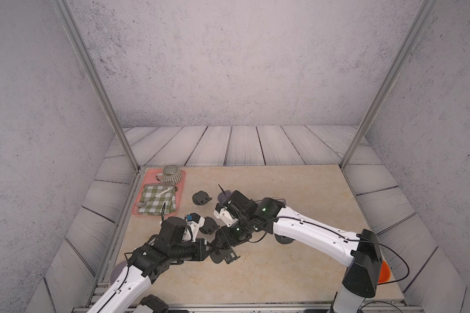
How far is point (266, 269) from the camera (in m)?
0.871
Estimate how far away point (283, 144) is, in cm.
116.9
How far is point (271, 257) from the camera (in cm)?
89.9
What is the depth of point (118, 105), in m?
0.989
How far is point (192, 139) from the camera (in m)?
1.137
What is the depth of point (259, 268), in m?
0.873
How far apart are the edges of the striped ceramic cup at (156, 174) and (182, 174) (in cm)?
13.0
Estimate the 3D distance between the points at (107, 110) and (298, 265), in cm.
105.8
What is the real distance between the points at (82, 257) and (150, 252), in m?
0.437
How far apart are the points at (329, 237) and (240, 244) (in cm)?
28.2
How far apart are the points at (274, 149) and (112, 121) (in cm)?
81.8
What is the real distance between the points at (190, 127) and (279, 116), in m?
0.435
